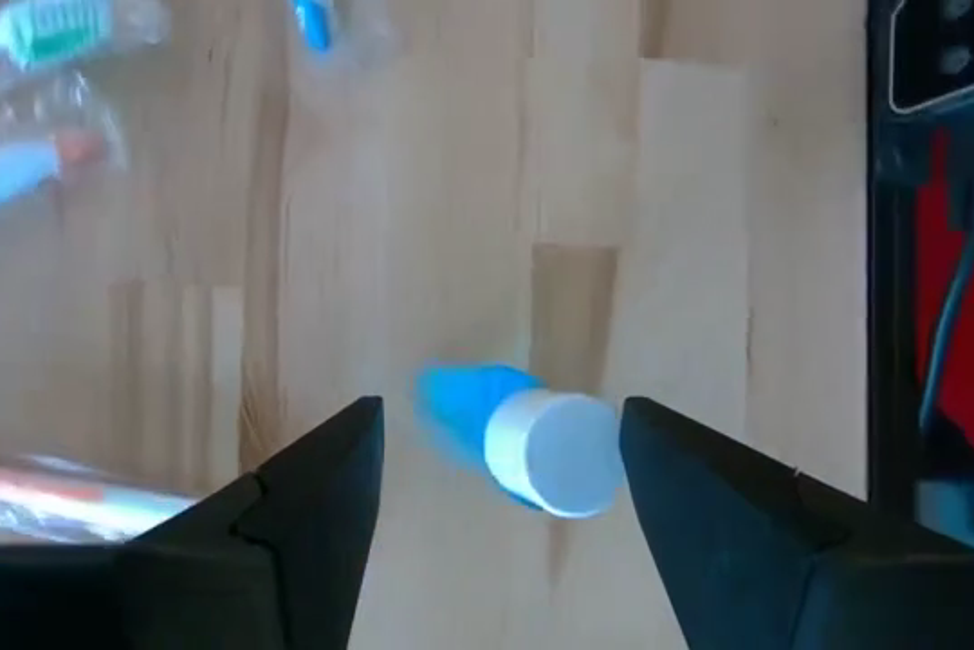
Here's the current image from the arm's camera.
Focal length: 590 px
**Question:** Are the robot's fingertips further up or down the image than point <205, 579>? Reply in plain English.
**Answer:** In the image, the robot's fingertips appear further up.

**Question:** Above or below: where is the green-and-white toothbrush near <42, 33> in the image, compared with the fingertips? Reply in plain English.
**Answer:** In the image, the green-and-white toothbrush near <42, 33> is above the fingertips.

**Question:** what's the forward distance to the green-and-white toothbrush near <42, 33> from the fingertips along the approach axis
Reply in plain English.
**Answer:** 8.9 centimeters forward.

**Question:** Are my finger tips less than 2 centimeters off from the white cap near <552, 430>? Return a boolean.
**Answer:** True

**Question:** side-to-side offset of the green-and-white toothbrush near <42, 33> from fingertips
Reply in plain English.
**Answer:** From here, 12.7 centimeters to the left.

